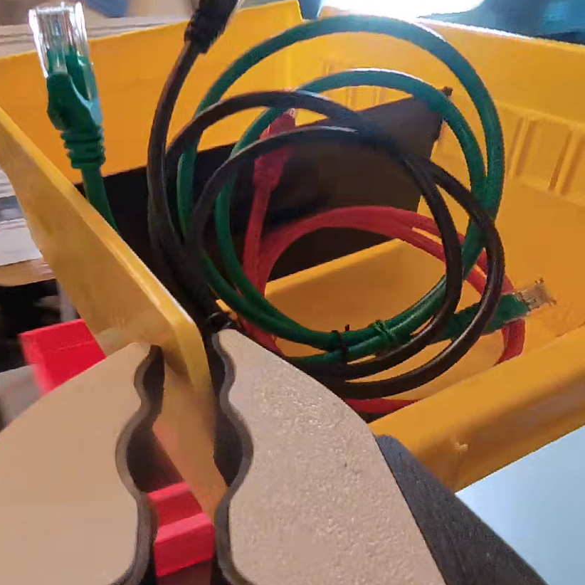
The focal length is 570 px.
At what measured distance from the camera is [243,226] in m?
0.268

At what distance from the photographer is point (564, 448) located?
0.542 metres

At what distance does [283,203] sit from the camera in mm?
274

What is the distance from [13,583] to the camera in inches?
2.38

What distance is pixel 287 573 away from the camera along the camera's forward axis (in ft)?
0.225

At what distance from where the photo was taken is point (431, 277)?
0.317 metres

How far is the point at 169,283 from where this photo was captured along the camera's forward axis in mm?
186

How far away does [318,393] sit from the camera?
0.107 metres

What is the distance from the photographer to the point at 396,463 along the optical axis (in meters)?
0.092
